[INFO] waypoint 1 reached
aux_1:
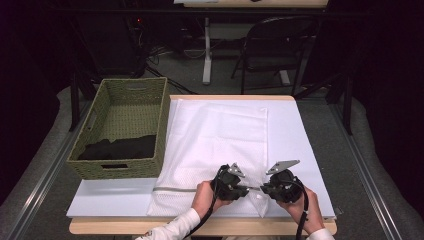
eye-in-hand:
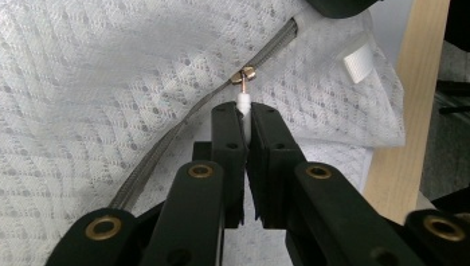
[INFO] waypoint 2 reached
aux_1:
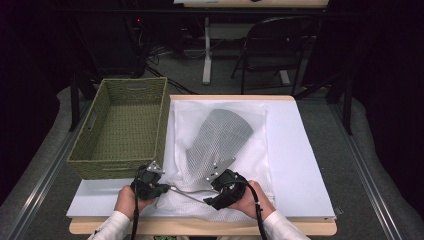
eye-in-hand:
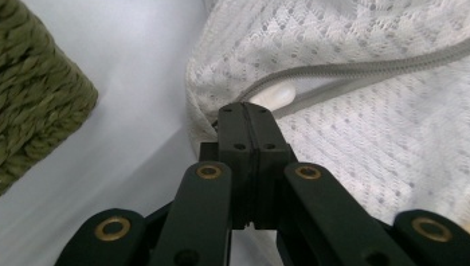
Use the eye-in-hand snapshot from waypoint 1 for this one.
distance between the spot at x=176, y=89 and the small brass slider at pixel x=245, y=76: 27 mm
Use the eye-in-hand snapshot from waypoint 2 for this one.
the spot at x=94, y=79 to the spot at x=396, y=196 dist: 122 mm
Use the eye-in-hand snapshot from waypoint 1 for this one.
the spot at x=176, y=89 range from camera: 112 mm
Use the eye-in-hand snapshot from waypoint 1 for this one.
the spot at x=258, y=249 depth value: 129 mm
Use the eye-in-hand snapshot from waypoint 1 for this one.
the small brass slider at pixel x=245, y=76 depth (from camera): 115 mm
